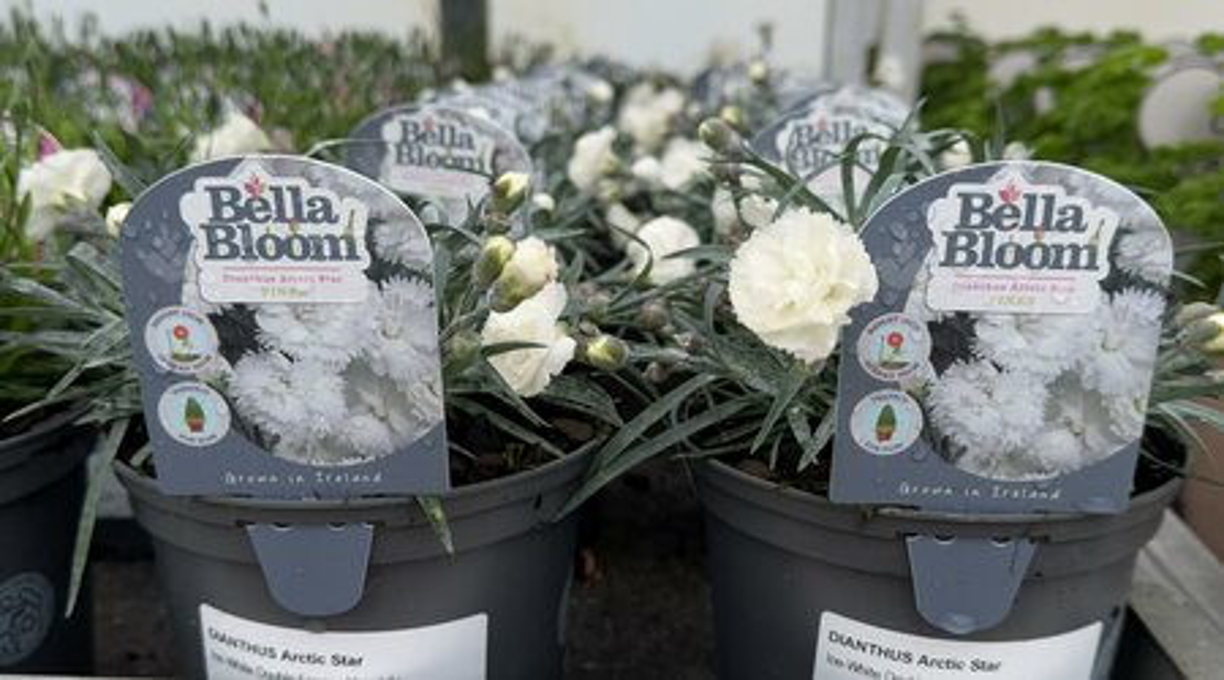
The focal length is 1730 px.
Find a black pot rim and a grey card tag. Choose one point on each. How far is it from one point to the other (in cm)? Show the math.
Black pot rim: pixel (371, 501), depth ~ 48.2 cm
Grey card tag: pixel (1002, 344), depth ~ 46.5 cm
Offset across the image ~ 17.7 cm
Depth offset = 48.2 - 46.5 = 1.7 cm
Total distance = sqrt(offset across the image**2 + depth offset**2) = sqrt(17.7**2 + 1.7**2) = 17.8 cm
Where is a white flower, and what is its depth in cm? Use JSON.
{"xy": [801, 281], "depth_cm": 44.8}
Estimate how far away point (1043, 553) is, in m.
0.49
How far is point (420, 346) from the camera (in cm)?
46.5
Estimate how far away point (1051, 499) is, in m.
0.48
